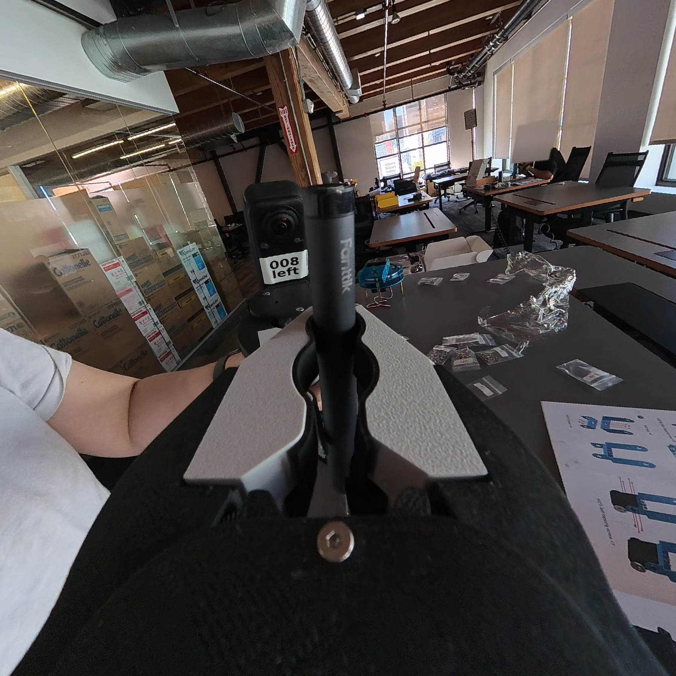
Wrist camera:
For this image, determine the depth of the point at x=403, y=307. I need it in inches.
28.7 inches
depth of the point at x=641, y=654
I need it in inches.
1.7 inches
Checking: how far is the point at x=641, y=541 from my camera right now? I need it in inches.
9.4 inches
Quick one: the point at x=253, y=233 or the point at x=109, y=423, which is farther out from the camera?
the point at x=109, y=423
Which has more distance from the camera: the point at x=133, y=253 or the point at x=282, y=188?
the point at x=133, y=253
